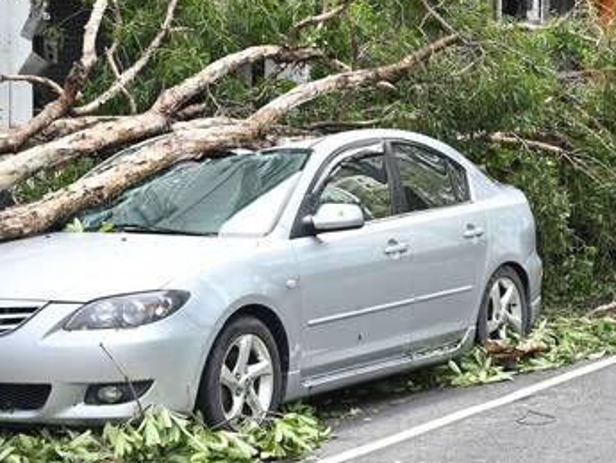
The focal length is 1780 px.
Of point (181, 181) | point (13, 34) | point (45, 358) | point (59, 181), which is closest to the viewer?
point (45, 358)

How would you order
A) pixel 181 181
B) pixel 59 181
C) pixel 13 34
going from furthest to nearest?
pixel 13 34, pixel 59 181, pixel 181 181

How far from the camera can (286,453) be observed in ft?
27.5

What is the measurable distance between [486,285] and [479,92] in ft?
7.16

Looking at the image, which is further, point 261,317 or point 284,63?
point 284,63

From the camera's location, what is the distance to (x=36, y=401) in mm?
8306

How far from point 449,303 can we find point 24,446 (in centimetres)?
299

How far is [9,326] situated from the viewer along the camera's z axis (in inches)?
329

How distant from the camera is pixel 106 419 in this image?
325 inches

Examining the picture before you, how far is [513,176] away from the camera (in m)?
12.9

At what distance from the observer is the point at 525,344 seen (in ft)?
36.2

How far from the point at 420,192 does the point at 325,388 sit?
1.60 meters

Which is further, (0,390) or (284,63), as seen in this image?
(284,63)

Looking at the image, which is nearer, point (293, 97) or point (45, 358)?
point (45, 358)

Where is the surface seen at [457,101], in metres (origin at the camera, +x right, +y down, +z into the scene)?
(1.07, -0.93, 12.70)

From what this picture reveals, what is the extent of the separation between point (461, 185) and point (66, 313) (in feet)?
11.3

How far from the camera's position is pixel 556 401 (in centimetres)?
986

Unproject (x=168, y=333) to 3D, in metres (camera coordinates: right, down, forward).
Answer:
(-0.64, 0.47, 8.29)

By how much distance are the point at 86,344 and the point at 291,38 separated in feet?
19.3

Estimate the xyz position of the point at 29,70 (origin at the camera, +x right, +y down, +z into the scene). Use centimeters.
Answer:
(-255, -148, 1646)

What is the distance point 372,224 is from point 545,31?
168 inches

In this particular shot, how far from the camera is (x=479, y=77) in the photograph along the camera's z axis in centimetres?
1267

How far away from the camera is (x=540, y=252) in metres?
12.9
